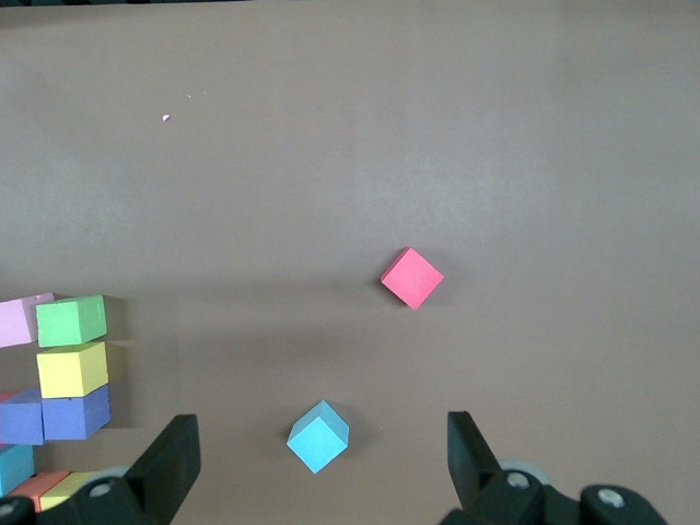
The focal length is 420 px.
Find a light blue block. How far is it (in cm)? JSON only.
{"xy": [319, 434], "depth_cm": 57.2}
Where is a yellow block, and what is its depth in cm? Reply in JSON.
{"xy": [71, 371], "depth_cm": 57.3}
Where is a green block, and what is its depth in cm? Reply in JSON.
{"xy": [69, 322], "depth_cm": 56.3}
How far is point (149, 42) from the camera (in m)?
0.602
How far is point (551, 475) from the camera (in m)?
0.628
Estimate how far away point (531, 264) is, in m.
0.607
